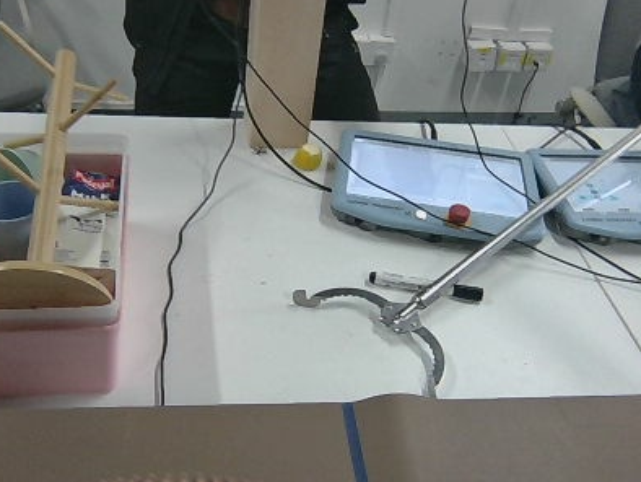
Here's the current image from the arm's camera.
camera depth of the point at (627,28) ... 173.8 centimeters.
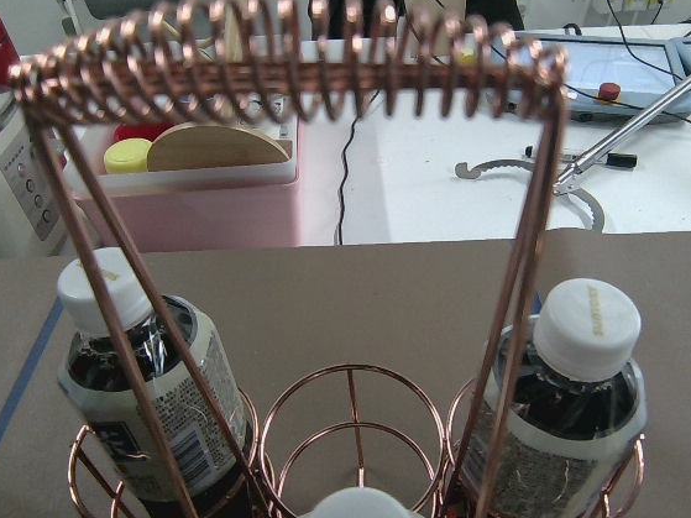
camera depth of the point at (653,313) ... 45.3 centimeters.
